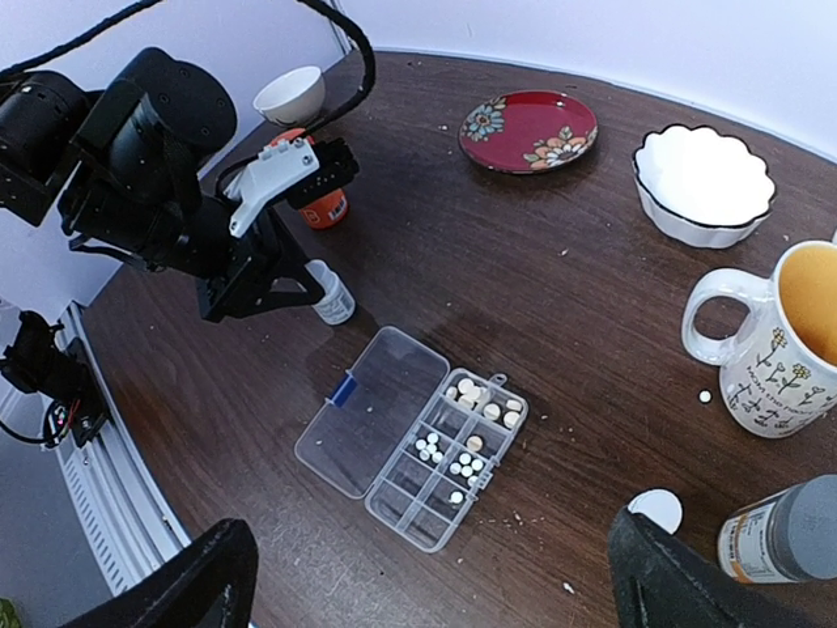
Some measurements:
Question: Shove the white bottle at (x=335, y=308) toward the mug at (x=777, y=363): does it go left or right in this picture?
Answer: right

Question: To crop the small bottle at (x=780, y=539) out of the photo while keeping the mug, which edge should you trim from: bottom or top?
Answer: bottom

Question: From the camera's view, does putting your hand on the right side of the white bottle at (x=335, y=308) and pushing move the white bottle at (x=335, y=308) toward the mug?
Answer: no

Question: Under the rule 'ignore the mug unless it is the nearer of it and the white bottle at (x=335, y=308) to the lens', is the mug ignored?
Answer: no

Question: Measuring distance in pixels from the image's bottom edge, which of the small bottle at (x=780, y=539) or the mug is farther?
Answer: the mug

